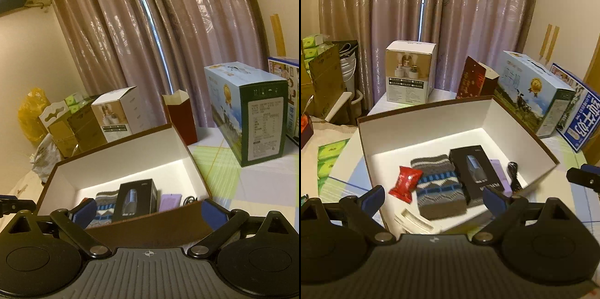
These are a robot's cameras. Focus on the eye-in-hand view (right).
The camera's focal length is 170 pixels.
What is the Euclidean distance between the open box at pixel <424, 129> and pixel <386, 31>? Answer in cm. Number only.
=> 124.2
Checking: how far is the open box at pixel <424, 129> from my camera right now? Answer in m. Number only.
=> 0.403
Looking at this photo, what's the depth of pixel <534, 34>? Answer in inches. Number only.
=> 35.2
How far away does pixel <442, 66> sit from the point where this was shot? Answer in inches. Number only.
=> 52.1
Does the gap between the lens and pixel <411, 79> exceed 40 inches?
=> nope
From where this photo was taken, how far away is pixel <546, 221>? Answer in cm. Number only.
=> 6.6
